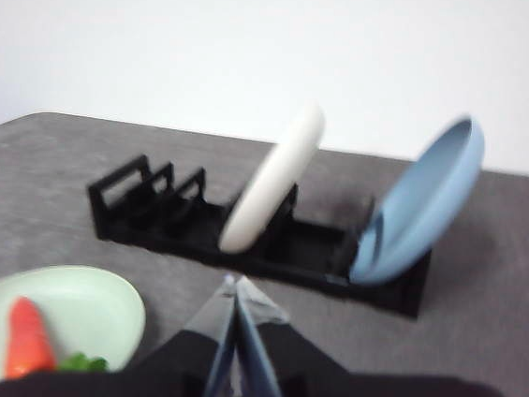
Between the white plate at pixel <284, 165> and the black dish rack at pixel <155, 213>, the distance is 25 centimeters.
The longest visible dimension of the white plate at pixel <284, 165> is 18 centimeters.
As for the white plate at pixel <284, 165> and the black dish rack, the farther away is the black dish rack.
